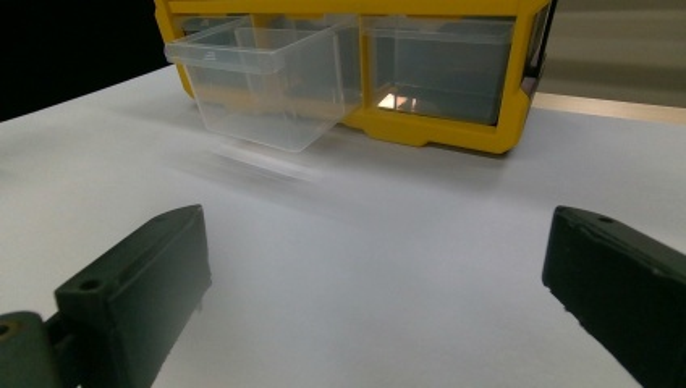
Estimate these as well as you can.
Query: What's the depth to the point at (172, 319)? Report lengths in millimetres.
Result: Its depth is about 75 mm.
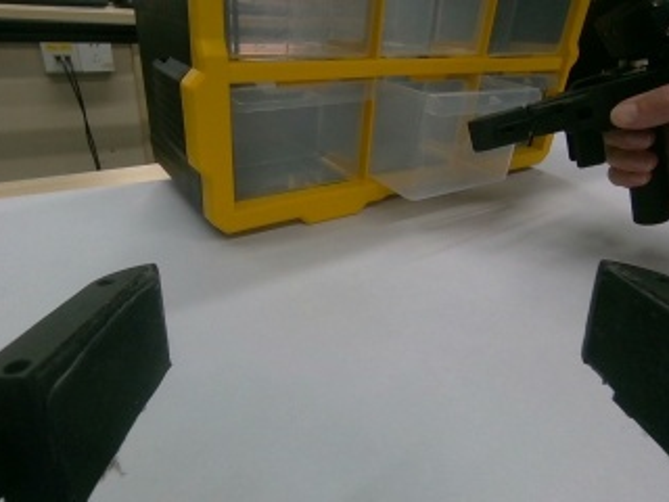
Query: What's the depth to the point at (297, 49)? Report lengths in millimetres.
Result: Its depth is about 305 mm.
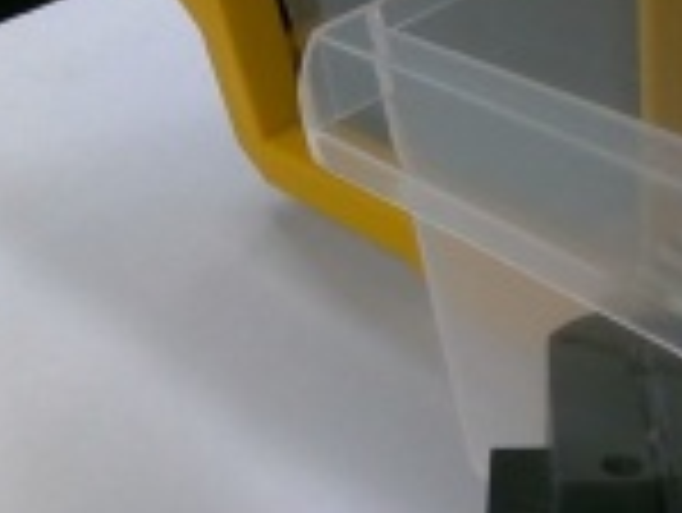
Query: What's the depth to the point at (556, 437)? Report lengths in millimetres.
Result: Its depth is about 85 mm.
